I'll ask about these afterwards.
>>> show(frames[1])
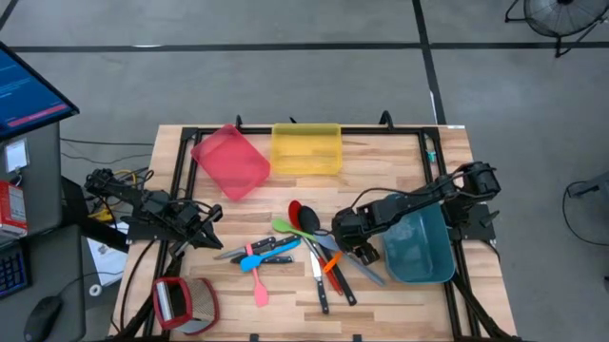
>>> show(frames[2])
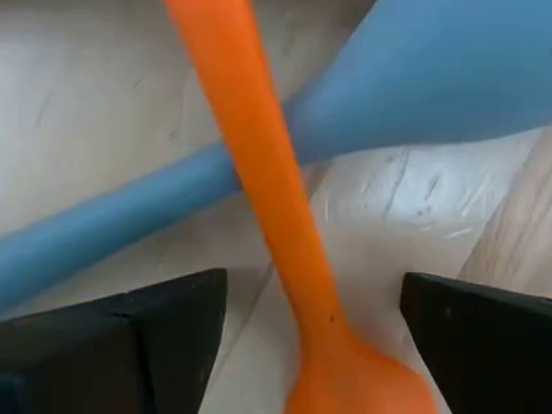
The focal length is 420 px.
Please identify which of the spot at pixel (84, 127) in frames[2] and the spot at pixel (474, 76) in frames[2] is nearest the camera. the spot at pixel (474, 76) in frames[2]
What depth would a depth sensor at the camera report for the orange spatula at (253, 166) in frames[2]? about 7.8 centimeters
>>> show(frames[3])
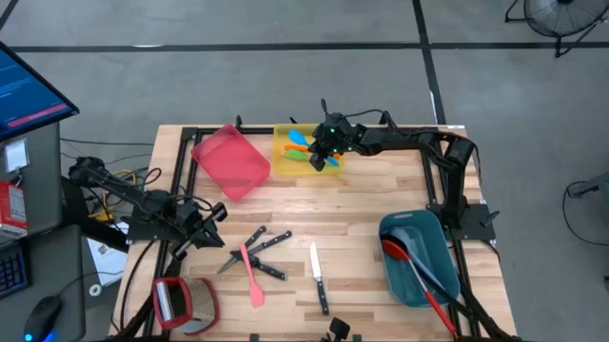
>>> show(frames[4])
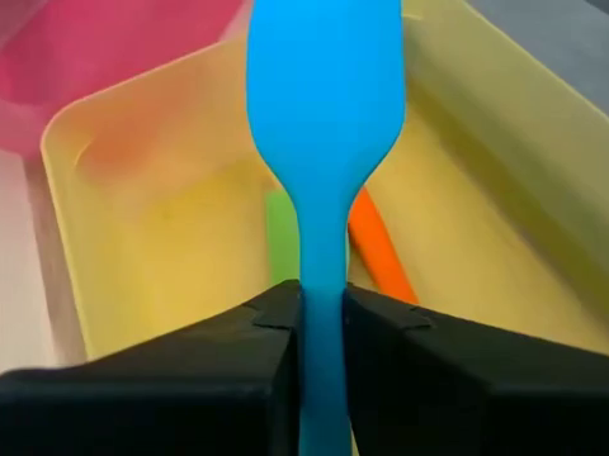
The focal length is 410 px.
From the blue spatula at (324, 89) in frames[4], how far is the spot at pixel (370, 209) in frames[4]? about 11.4 centimeters
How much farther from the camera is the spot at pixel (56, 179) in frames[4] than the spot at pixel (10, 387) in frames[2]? 12.2 centimeters
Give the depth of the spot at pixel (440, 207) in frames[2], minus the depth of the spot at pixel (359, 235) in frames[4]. -9.5 centimeters
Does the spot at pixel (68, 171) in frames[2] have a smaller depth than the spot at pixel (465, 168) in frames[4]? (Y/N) Y
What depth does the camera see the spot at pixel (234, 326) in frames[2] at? about 10.6 centimeters
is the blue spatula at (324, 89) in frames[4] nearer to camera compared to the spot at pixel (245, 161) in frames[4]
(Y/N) Y
